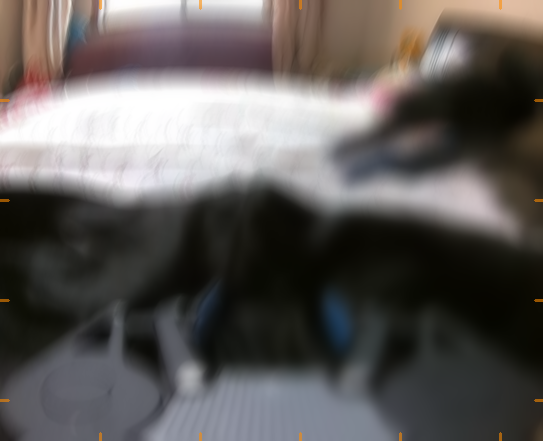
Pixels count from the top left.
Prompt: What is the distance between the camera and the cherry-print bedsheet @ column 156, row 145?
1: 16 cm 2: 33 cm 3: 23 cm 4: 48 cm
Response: 2

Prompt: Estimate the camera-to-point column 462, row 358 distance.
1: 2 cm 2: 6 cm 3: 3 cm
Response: 2

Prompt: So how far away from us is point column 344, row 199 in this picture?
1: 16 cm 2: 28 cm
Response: 2

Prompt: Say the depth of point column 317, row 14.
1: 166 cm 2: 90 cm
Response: 1

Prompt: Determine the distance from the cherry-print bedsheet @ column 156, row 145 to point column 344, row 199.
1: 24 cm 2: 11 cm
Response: 1

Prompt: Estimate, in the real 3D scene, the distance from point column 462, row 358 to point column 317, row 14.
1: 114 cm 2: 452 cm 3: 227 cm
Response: 3

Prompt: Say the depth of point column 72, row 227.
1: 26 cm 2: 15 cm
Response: 2

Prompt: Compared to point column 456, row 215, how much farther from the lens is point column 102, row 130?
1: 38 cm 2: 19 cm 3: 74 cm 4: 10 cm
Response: 4

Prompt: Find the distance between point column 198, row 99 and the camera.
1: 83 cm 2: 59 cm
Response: 2

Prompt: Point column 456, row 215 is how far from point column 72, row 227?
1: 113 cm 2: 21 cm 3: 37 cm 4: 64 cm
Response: 3

